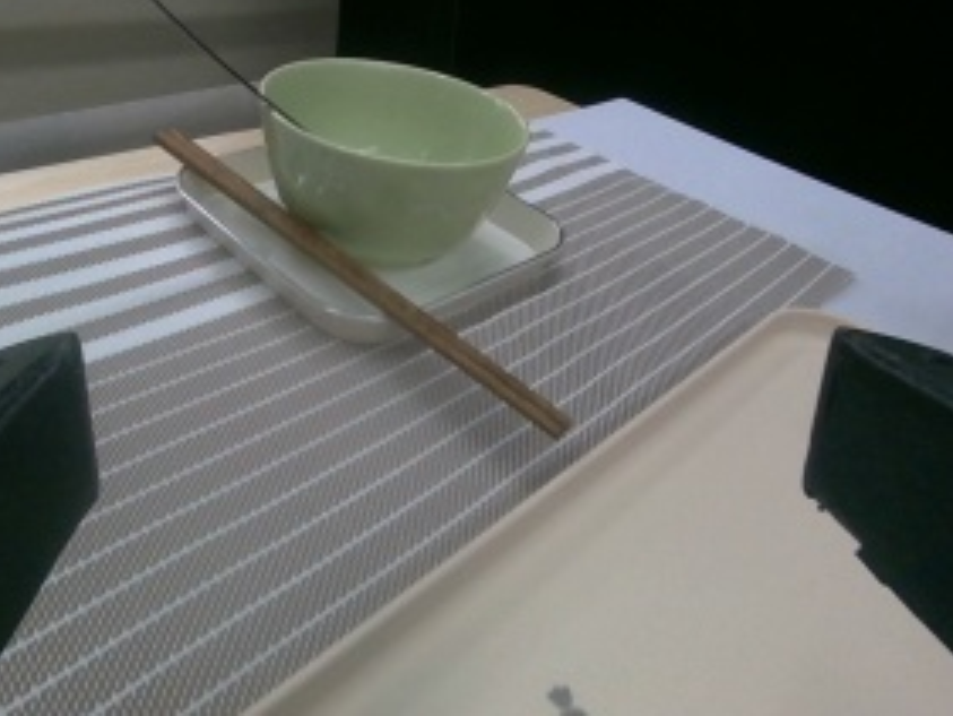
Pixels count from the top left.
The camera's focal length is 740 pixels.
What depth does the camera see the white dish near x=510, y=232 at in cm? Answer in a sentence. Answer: The z-distance from the camera to the white dish near x=510, y=232 is 38.0 cm.
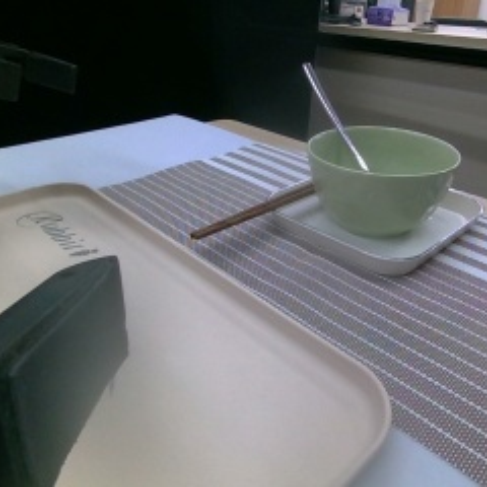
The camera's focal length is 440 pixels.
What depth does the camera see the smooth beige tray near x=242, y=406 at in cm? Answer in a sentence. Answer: The z-distance from the camera to the smooth beige tray near x=242, y=406 is 21.6 cm.
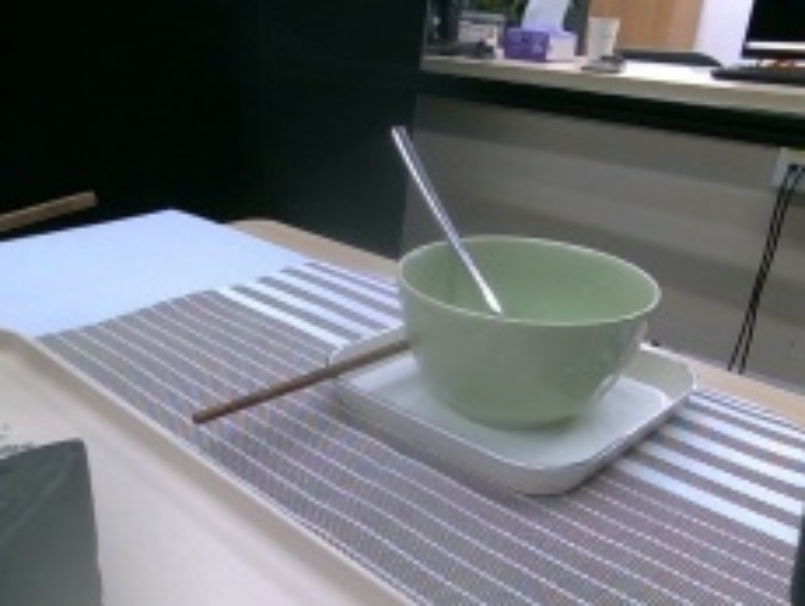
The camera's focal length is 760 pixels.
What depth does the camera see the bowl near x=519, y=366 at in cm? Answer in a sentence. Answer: The z-distance from the camera to the bowl near x=519, y=366 is 32.4 cm.
